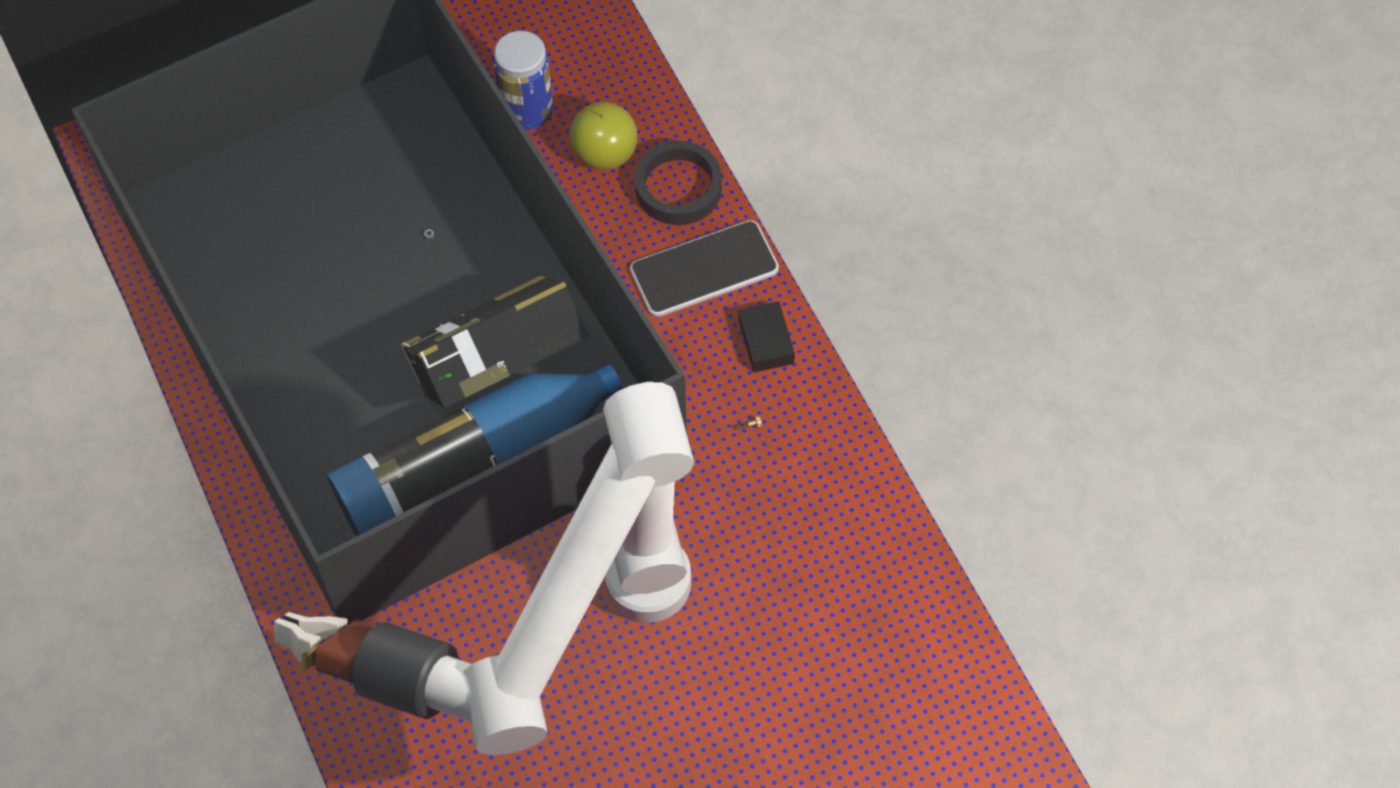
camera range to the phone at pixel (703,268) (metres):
2.45
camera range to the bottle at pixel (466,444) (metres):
2.26
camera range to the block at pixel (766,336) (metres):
2.39
